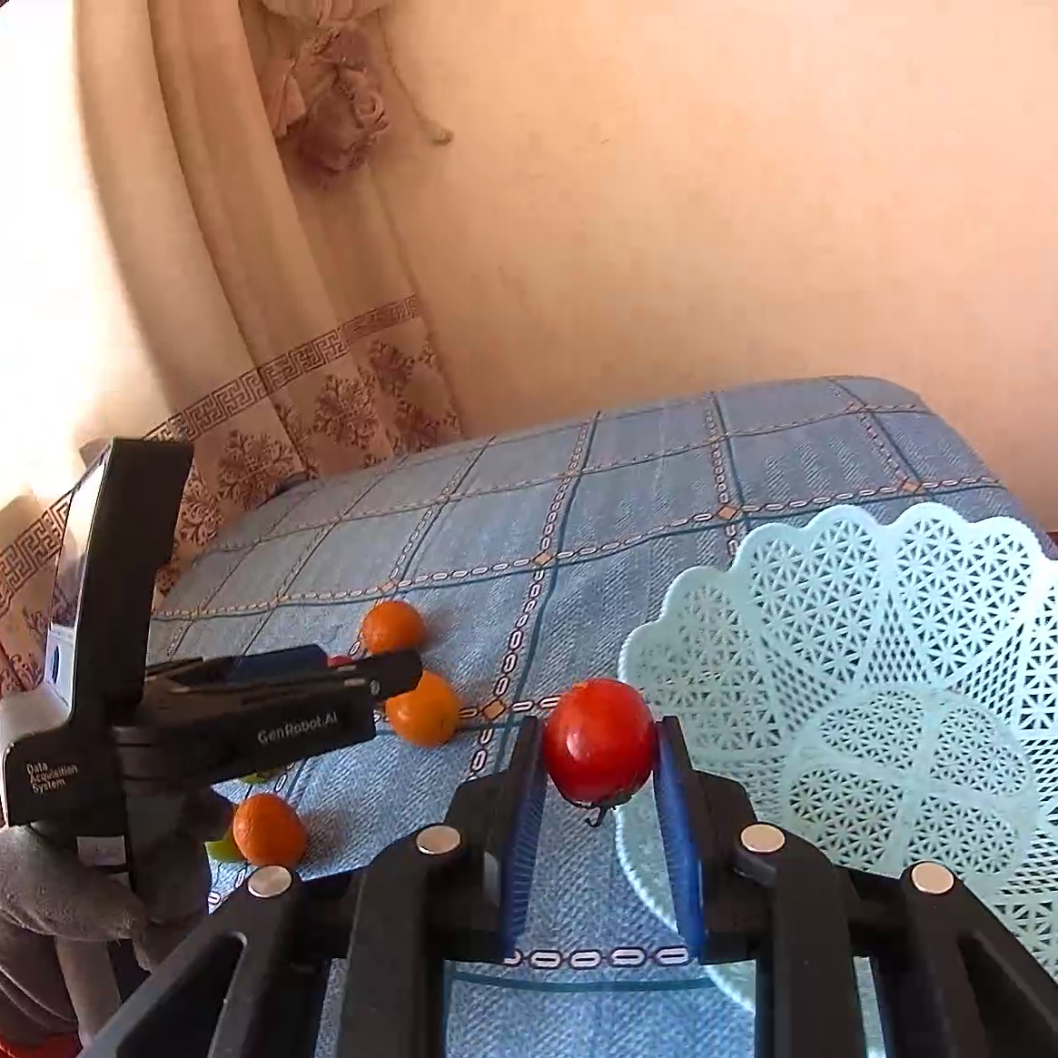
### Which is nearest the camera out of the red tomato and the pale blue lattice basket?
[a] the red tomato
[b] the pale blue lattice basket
[a] the red tomato

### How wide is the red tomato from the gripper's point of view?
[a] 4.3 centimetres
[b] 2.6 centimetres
[b] 2.6 centimetres

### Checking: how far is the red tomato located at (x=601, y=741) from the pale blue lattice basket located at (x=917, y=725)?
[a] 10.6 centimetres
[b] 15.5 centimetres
[b] 15.5 centimetres

